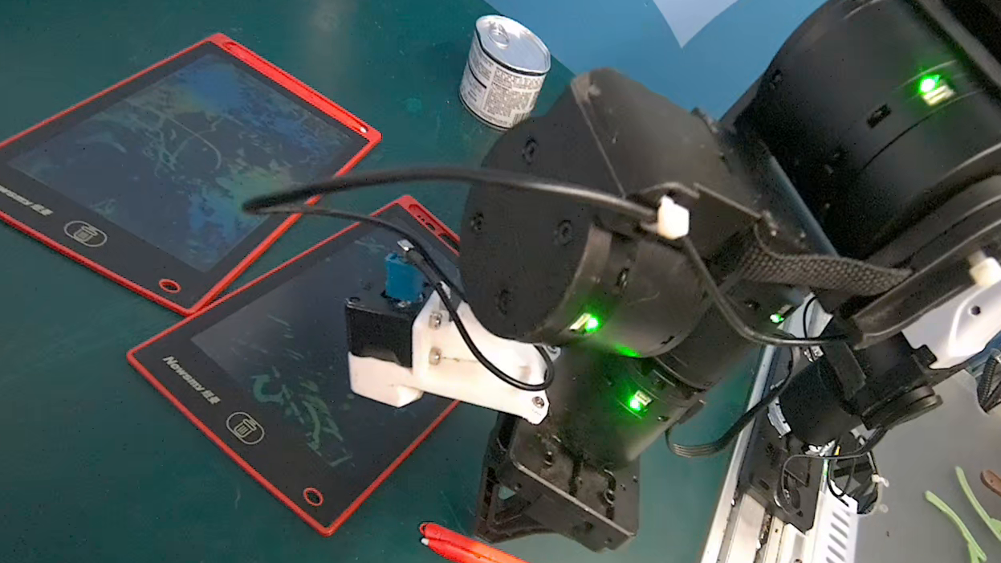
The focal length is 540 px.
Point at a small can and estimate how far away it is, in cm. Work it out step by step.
Position in the image: (506, 60)
Edge pixels: (468, 59), (540, 88)
Span in pixels = sqrt((540 - 468)^2 + (88 - 59)^2) = 78 px
Physical span ≈ 6.8 cm
Distance from the camera = focal length * physical span / span in pixels = 540 * 6.8 / 78 = 47.1 cm
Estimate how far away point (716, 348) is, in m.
0.195
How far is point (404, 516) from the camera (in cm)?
30.8
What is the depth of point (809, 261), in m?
0.152
